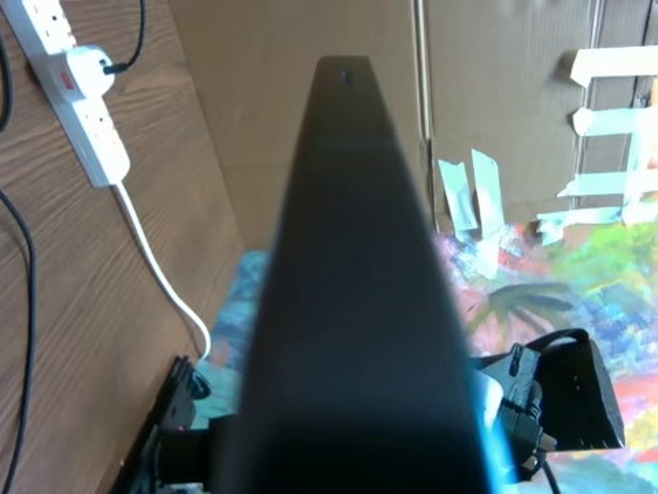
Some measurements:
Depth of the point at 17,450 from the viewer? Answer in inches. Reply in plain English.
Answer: It's about 15.9in away.
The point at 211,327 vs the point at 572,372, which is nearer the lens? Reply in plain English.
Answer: It's the point at 572,372.
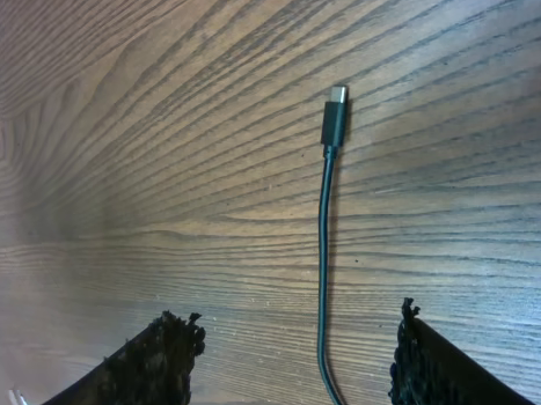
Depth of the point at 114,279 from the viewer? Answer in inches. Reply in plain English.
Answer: It's about 14.7in away.
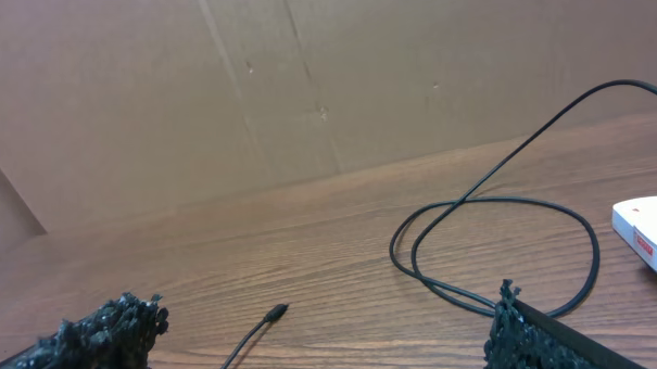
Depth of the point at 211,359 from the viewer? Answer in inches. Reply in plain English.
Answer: It's about 13.7in away.
